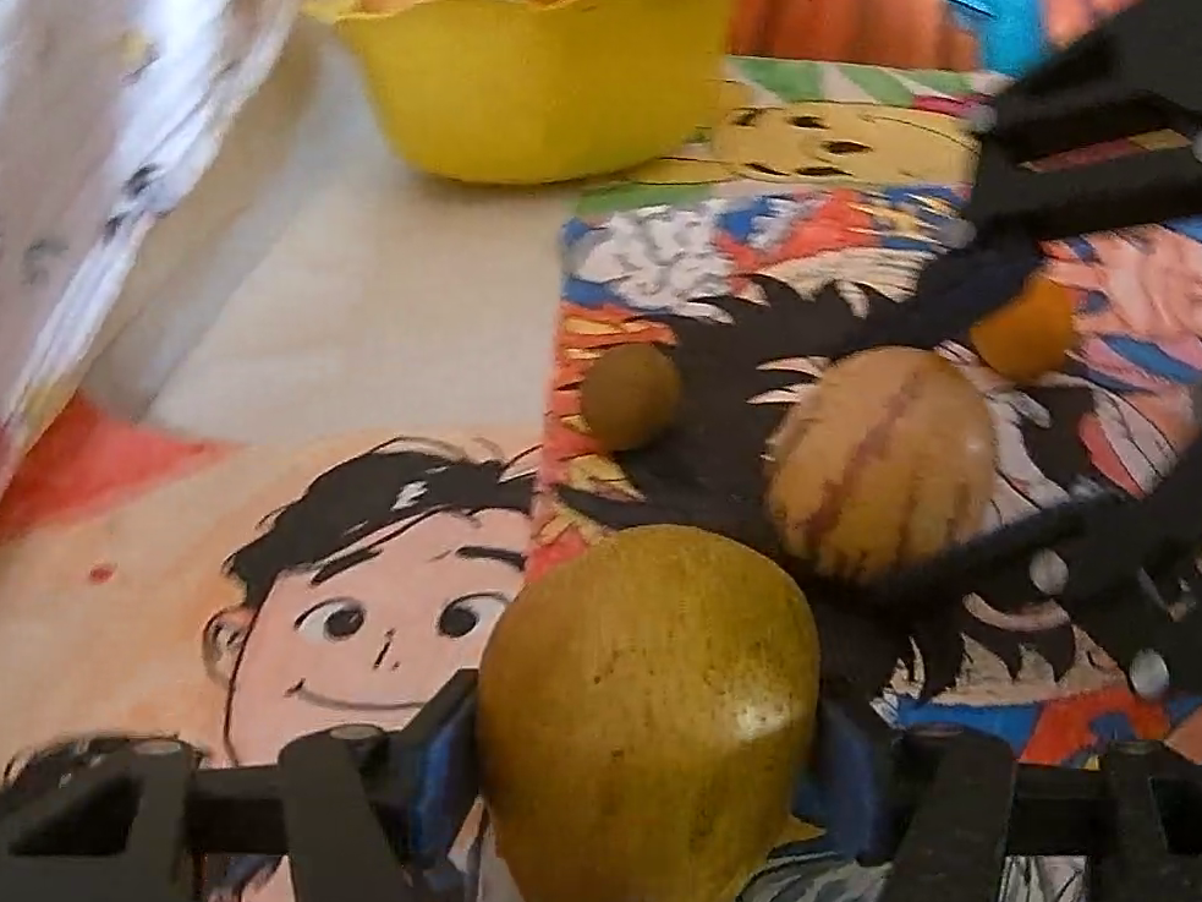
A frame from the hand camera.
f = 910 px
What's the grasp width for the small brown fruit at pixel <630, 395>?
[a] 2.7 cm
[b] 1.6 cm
a
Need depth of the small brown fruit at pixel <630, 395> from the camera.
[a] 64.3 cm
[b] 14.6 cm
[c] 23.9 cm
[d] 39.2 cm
c
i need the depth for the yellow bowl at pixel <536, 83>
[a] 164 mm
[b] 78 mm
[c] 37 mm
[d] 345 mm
d
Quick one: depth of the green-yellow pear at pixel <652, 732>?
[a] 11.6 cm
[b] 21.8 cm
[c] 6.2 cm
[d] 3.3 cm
a
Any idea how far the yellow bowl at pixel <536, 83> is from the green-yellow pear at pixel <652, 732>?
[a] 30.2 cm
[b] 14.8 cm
a
